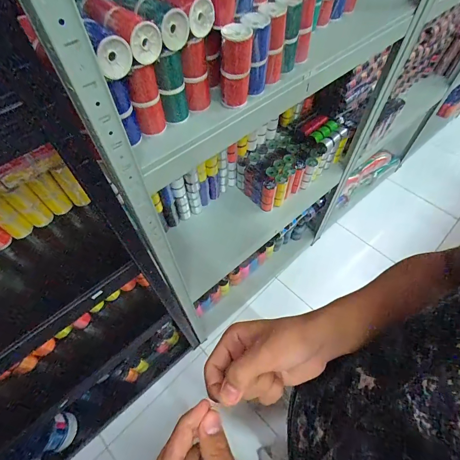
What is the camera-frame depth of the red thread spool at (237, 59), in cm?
44.7
